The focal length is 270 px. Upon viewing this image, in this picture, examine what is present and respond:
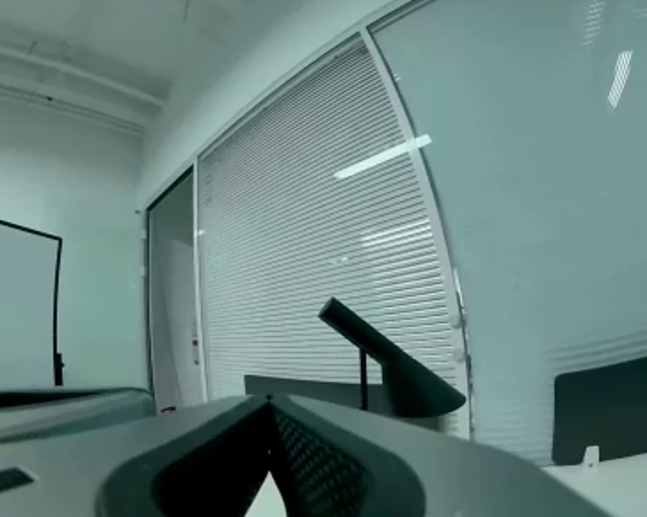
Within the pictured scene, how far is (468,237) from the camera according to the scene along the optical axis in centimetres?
74.1

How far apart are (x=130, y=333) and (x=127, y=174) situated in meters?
1.459

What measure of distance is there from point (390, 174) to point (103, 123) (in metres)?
2.745

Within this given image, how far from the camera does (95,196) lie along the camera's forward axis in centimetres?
175.7

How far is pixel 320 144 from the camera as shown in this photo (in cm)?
106.6

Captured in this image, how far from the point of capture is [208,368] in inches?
50.98

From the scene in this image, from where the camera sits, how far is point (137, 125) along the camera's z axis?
7.149 feet

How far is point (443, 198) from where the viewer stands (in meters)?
0.790

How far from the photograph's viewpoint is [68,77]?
4.898 ft

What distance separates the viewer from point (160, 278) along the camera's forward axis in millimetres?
1970

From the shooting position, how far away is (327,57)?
1.084 metres

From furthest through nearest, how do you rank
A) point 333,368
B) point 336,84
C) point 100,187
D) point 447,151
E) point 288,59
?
point 100,187, point 288,59, point 336,84, point 333,368, point 447,151

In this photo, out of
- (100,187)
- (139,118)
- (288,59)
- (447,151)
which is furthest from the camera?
(139,118)

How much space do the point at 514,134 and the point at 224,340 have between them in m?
1.420

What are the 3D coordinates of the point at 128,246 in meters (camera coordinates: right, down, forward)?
(-1.635, -0.122, 1.909)

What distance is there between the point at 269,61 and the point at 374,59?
69.7cm

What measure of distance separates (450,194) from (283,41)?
4.149 ft

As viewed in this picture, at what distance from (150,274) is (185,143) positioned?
43.42 inches

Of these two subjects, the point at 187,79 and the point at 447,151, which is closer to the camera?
the point at 447,151

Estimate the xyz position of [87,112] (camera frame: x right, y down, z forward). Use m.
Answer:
(-2.166, -1.444, 1.788)

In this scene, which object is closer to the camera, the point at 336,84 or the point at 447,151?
the point at 447,151

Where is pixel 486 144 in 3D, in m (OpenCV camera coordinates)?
(0.488, -0.335, 0.728)
